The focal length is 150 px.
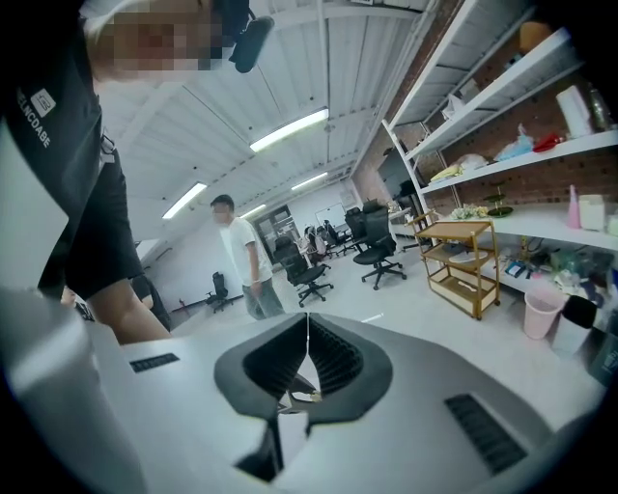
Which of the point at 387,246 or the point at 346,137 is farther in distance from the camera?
the point at 346,137

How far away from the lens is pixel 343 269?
3.14 meters

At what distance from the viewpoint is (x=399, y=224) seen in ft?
10.70

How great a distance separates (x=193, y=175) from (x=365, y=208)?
300.1 cm

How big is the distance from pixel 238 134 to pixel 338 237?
3.38 metres

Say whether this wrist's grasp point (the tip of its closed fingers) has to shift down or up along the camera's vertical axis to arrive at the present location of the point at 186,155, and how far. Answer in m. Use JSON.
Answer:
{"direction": "up", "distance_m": 1.342}

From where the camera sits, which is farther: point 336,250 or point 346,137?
point 336,250

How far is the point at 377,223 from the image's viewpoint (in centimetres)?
199.5

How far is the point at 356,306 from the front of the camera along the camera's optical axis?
165.7 cm

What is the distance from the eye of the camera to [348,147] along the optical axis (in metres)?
3.54

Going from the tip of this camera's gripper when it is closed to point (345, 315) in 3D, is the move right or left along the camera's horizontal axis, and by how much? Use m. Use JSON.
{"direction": "right", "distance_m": 0.408}

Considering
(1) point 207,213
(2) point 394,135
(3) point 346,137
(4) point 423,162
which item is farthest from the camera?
(1) point 207,213

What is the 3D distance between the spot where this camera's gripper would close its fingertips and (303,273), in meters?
2.40

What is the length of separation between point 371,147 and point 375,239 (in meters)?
2.50

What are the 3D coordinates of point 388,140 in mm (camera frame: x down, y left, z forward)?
(-1955, -1484, 2255)

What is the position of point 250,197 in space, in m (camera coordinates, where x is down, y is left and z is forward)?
(-1.397, 1.864, 4.206)

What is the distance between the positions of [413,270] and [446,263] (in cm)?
58.3

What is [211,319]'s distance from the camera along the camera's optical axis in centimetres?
297.9

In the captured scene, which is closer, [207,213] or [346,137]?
[346,137]

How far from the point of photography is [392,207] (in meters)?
2.78

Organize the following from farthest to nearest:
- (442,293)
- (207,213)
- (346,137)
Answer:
(207,213), (346,137), (442,293)

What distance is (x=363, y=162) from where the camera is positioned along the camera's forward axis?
12.497ft

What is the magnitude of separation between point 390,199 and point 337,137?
76.10 inches

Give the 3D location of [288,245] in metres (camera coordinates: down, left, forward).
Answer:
(0.056, 0.411, 2.613)

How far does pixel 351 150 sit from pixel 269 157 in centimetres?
249.8

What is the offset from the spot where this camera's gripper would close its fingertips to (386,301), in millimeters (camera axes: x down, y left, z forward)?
(619, -867, 1375)

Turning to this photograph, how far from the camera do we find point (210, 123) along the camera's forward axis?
1.33m
